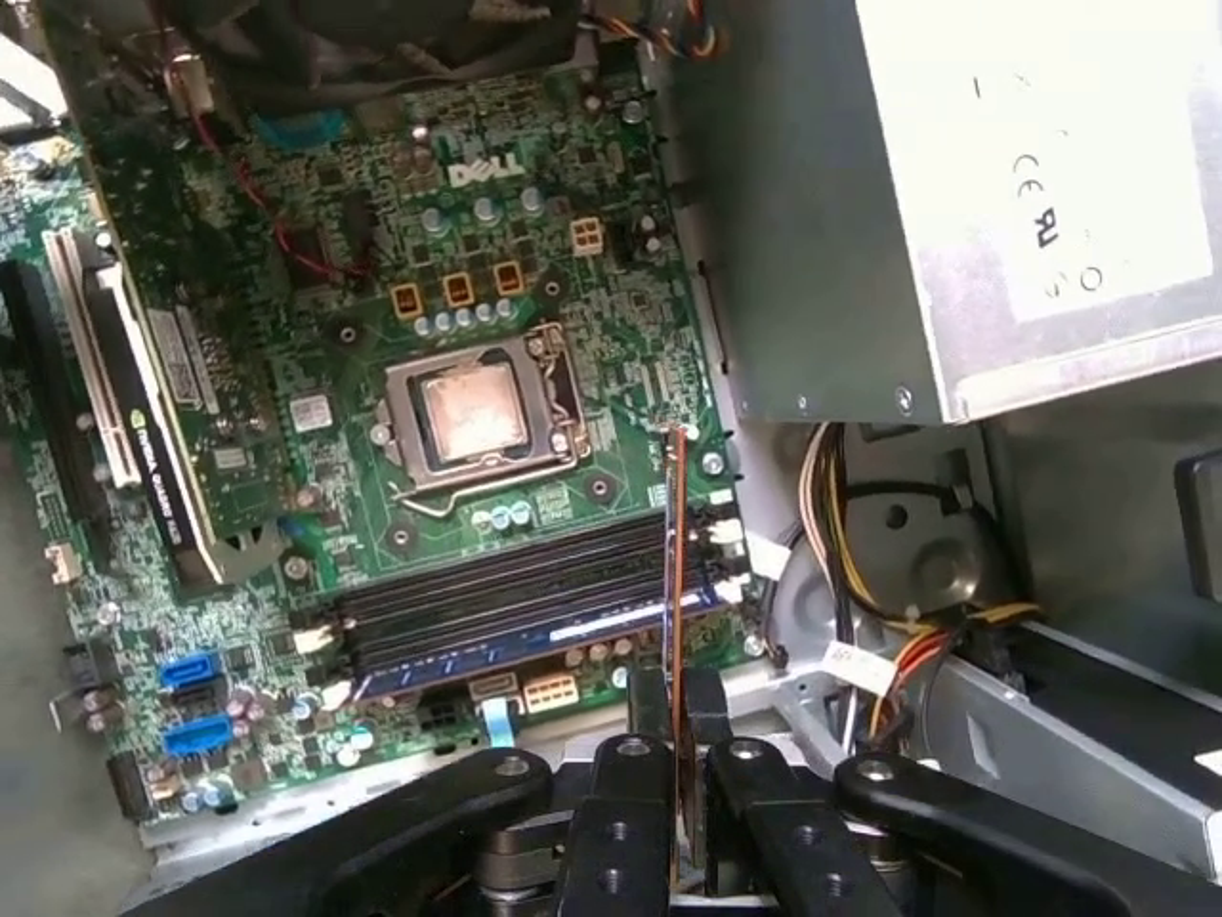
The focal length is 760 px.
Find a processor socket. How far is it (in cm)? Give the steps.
Pixel: (482, 419)
Edge pixels: (384, 450), (577, 397)
Span in pixels = √((577 − 384)² + (450 − 397)²) = 200 px
Physical span ≈ 7.2 cm
Depth = focal length × physical span ÷ span in pixels = 760 × 7.2 ÷ 200 = 27.4 cm
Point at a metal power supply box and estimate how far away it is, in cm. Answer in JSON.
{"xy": [961, 195], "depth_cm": 14.2}
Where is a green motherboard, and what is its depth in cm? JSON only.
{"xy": [413, 314], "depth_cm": 26.4}
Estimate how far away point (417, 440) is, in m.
0.269
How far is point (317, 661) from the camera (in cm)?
26.3
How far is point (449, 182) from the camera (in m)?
0.269
